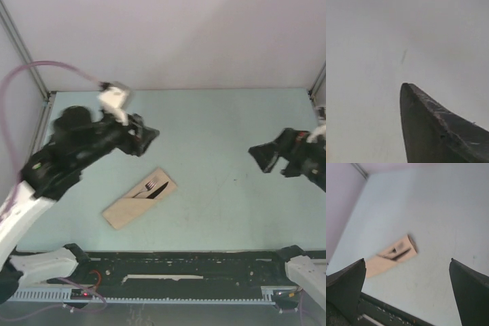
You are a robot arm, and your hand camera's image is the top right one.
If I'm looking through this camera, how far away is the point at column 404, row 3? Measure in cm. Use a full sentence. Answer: The image puts the point at column 404, row 3 at a depth of 69.8 centimeters.
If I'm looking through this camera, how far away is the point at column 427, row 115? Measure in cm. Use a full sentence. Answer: The image puts the point at column 427, row 115 at a depth of 10.9 centimeters.
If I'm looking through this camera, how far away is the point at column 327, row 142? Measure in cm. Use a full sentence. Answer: The image puts the point at column 327, row 142 at a depth of 53.9 centimeters.
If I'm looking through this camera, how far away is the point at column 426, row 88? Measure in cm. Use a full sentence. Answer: The image puts the point at column 426, row 88 at a depth of 63.0 centimeters.
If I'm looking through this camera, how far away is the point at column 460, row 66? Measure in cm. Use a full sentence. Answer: The image puts the point at column 460, row 66 at a depth of 67.0 centimeters.
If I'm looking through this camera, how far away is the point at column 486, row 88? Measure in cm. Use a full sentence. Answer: The image puts the point at column 486, row 88 at a depth of 66.6 centimeters.
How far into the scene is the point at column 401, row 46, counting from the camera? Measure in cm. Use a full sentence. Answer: The point at column 401, row 46 has a depth from the camera of 65.4 centimeters.
